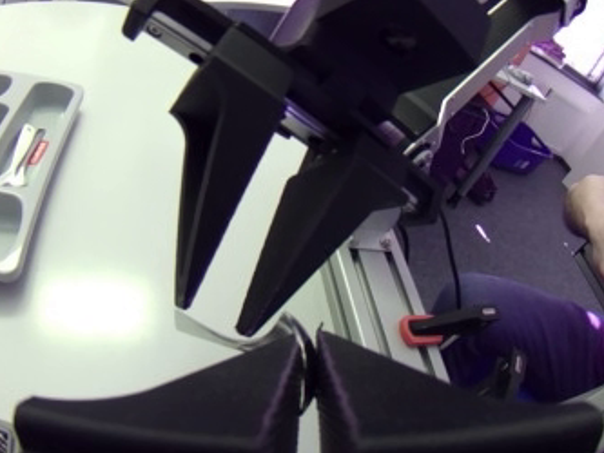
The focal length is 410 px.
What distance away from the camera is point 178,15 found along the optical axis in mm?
133

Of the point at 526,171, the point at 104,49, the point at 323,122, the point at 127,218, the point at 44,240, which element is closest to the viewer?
the point at 323,122

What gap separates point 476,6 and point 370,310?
285mm

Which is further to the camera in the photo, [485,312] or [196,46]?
[485,312]

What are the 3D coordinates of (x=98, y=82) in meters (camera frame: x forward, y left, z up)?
(0.509, 0.289, 0.206)

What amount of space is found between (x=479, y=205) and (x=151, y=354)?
210.4 centimetres

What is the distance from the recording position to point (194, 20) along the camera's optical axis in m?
0.14

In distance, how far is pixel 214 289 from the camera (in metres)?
0.36

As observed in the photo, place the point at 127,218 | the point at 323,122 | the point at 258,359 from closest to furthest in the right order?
the point at 258,359 → the point at 323,122 → the point at 127,218

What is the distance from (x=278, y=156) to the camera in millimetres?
524

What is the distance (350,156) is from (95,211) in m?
0.31

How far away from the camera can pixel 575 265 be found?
208.1cm

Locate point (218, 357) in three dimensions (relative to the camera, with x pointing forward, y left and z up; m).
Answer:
(0.314, 0.067, -0.106)

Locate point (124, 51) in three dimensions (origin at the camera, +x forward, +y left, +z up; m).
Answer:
(0.588, 0.292, 0.288)

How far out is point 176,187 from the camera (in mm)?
428

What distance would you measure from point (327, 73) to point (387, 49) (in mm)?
24

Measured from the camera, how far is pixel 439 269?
5.312 ft

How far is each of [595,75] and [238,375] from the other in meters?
4.18

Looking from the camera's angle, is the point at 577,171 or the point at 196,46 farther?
the point at 577,171

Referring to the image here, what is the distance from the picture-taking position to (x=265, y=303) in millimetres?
149

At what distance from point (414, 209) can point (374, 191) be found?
0.144 feet

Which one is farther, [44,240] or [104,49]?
[104,49]

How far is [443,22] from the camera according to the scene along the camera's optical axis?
110 mm
